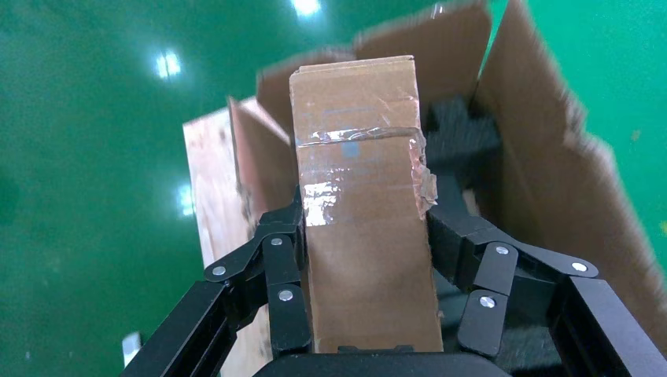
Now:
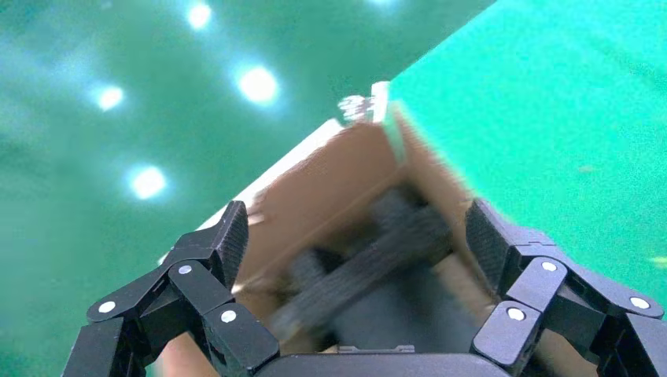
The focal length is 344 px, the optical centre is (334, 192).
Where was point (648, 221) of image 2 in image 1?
out of view
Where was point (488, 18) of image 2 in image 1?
out of view
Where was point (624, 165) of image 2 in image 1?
out of view
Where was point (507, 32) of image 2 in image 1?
out of view
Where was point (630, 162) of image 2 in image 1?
out of view
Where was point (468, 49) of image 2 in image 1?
out of view
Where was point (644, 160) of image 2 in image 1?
out of view
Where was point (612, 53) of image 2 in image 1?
out of view
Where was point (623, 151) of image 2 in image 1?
out of view
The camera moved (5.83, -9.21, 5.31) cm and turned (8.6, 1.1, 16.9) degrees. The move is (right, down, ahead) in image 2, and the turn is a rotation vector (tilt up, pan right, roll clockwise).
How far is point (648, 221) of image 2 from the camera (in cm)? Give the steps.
Match in image 1: out of view, so can't triangulate
Estimated depth: about 37.3 cm
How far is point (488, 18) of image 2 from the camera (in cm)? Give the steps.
Match in image 1: out of view, so can't triangulate
Estimated depth: about 47.0 cm
